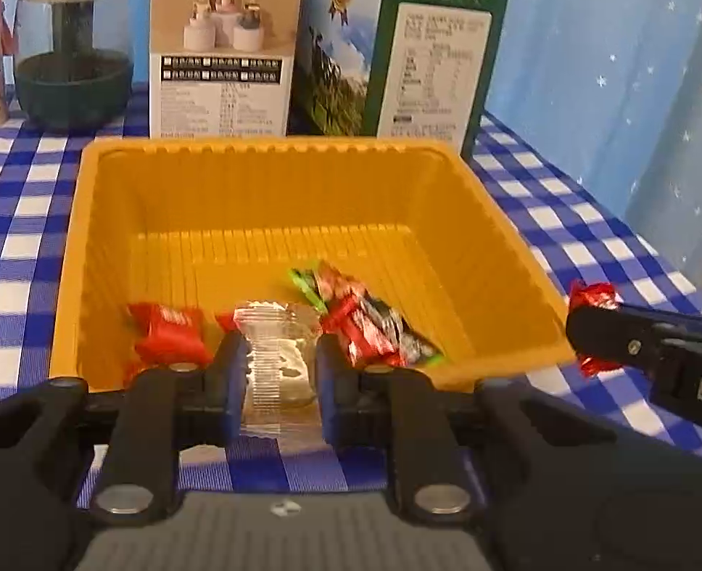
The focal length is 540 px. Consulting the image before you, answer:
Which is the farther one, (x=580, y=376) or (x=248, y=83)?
(x=248, y=83)

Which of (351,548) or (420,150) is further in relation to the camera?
(420,150)

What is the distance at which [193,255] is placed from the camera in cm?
36.0

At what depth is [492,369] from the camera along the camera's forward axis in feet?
0.85

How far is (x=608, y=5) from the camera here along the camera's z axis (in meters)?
0.70

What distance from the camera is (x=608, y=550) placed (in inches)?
2.09

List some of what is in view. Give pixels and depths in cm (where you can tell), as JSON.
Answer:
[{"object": "clear-wrapped snack", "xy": [274, 371]}, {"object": "green box", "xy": [408, 58], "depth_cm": 40.9}, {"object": "orange tray", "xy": [271, 196], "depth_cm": 37.9}, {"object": "red candy", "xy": [591, 295]}, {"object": "white box", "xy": [223, 40], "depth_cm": 42.8}, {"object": "dark jar", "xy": [75, 44], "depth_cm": 42.8}]

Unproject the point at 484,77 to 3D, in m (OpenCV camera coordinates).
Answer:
(0.124, -0.181, 0.451)

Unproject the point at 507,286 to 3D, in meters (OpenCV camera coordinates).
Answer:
(0.099, 0.002, 0.334)

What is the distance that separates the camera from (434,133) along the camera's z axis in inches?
18.51

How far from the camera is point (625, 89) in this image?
0.80m

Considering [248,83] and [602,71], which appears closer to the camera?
[248,83]

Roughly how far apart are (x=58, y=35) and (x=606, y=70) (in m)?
0.80

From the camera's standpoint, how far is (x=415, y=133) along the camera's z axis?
462 mm

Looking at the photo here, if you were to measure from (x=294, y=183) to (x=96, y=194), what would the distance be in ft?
0.46

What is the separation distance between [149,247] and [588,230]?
0.39 metres

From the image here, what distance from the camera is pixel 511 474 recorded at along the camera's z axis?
0.08 m

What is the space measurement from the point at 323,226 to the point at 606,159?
742mm
